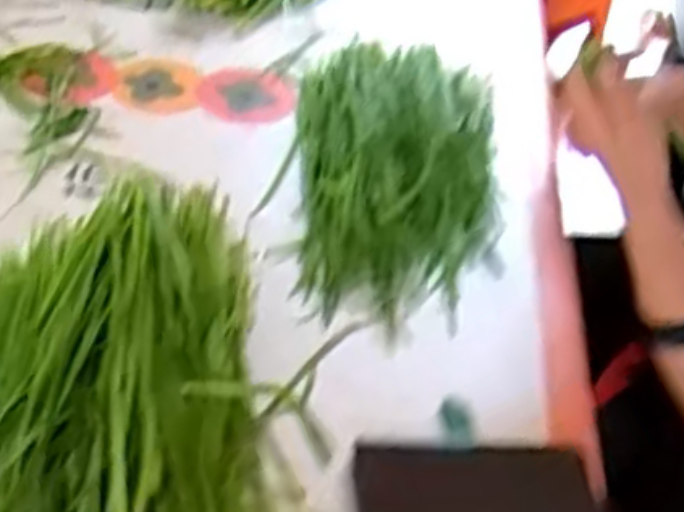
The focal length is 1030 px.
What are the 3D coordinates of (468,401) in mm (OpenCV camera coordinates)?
(95, 111, 804)

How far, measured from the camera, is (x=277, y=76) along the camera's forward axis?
110.2cm

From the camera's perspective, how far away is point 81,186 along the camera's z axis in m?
0.93

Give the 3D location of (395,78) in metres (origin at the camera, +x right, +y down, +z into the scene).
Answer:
(0.051, -0.176, 1.041)

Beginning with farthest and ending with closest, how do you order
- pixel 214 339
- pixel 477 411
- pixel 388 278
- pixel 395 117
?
pixel 395 117 > pixel 388 278 > pixel 477 411 > pixel 214 339

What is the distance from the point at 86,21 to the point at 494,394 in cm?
63.1

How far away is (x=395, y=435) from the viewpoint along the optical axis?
29.97 inches

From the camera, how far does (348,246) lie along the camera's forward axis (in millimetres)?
898

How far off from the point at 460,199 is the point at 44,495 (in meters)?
0.48

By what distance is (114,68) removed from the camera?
1.08m

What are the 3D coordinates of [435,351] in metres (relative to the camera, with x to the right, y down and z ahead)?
(0.074, 0.077, 0.844)

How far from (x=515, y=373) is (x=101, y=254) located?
13.36 inches

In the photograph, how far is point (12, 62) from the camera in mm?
1057

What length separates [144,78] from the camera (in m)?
1.06

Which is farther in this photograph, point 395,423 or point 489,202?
point 489,202

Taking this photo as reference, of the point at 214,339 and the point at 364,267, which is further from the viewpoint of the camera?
the point at 364,267

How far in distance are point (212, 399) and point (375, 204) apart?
0.954 ft

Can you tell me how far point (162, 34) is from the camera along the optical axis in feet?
3.70

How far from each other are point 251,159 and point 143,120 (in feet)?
0.40

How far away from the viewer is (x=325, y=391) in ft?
2.60

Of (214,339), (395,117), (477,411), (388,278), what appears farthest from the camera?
(395,117)

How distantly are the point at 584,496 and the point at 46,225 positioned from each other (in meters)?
0.45

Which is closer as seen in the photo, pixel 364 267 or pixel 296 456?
pixel 296 456
